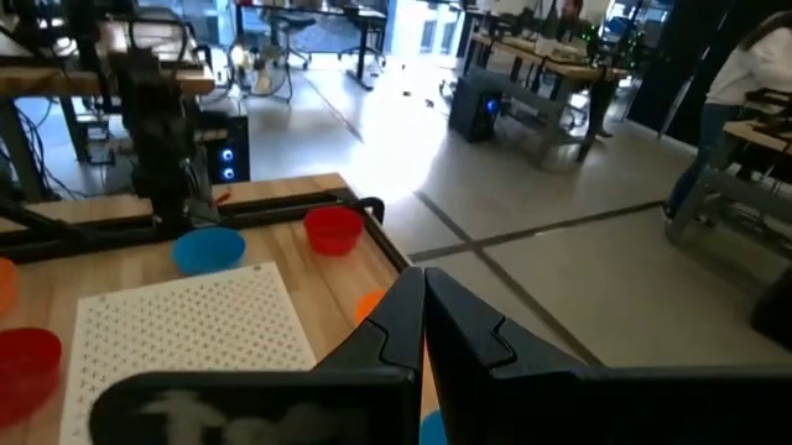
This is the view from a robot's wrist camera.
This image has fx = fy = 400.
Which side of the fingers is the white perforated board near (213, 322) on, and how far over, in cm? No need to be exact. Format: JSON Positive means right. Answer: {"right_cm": -21}
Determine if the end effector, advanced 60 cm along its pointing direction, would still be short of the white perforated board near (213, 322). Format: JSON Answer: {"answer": false}
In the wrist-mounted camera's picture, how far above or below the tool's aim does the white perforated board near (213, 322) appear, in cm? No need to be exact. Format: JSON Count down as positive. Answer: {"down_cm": 21}
